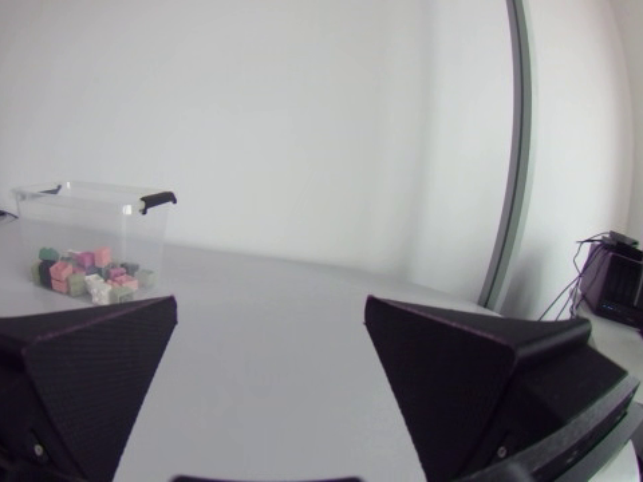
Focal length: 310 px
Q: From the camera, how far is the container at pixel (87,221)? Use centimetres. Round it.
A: 33cm
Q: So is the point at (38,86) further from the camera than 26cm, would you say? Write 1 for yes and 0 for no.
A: 1
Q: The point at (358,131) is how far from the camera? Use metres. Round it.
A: 0.76m
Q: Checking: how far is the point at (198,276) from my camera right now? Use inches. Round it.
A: 24in
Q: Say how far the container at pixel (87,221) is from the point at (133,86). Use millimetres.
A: 545mm
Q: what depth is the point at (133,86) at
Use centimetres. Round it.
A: 64cm
